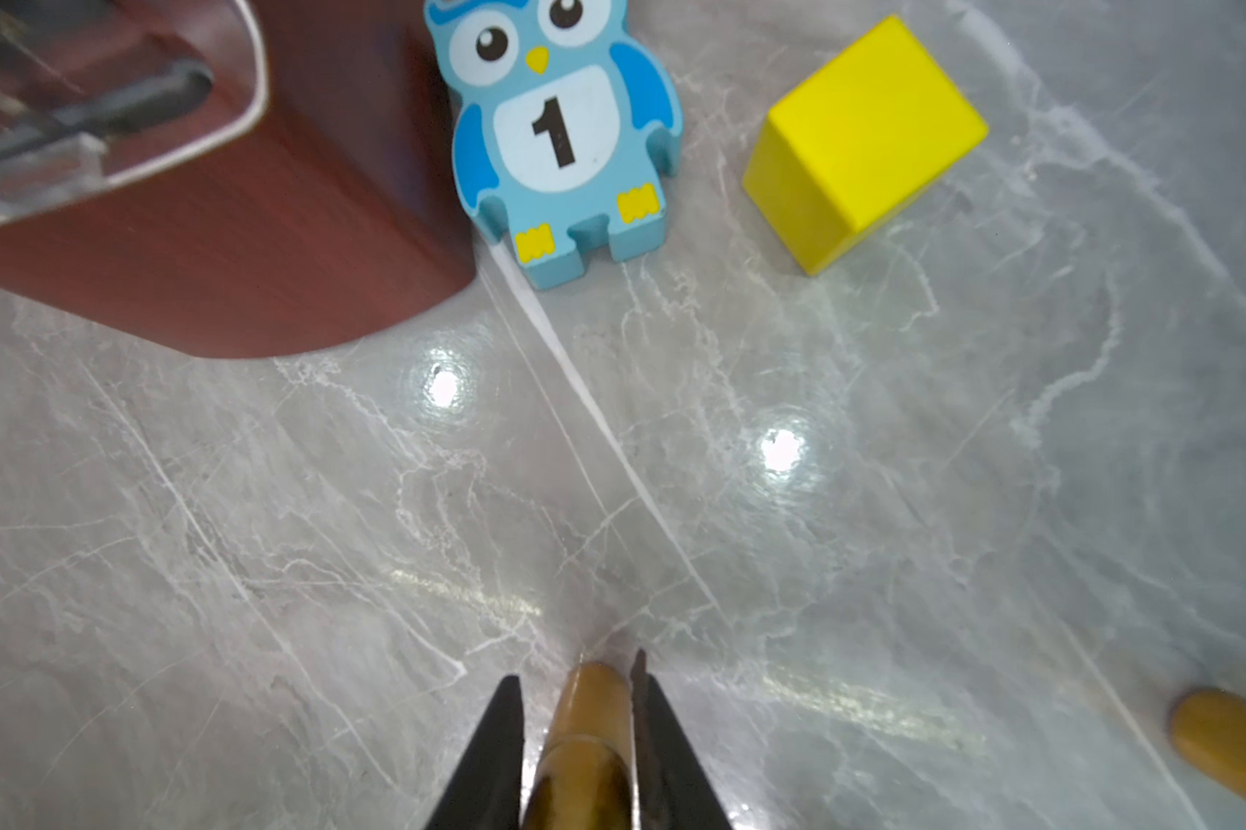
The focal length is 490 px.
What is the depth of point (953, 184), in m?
0.119
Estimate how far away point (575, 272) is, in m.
0.125
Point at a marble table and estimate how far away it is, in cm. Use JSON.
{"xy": [198, 527], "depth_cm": 14.5}
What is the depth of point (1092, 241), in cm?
11.5
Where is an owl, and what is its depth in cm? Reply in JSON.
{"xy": [560, 137], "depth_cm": 11.3}
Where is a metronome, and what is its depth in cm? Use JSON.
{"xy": [236, 247], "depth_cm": 9.3}
